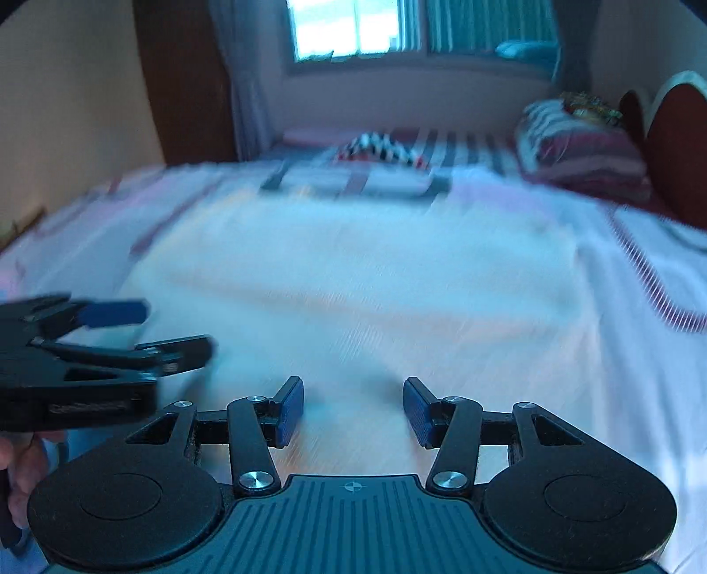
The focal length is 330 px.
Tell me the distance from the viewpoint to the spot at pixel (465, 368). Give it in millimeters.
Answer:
165
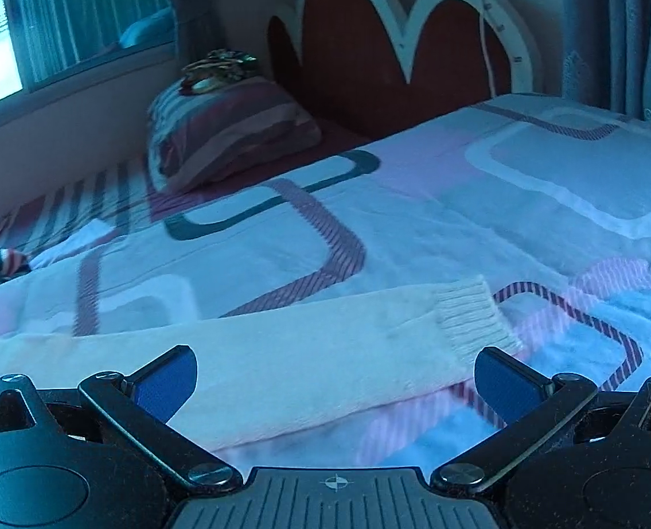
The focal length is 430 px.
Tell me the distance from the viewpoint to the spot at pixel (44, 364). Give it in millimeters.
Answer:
284
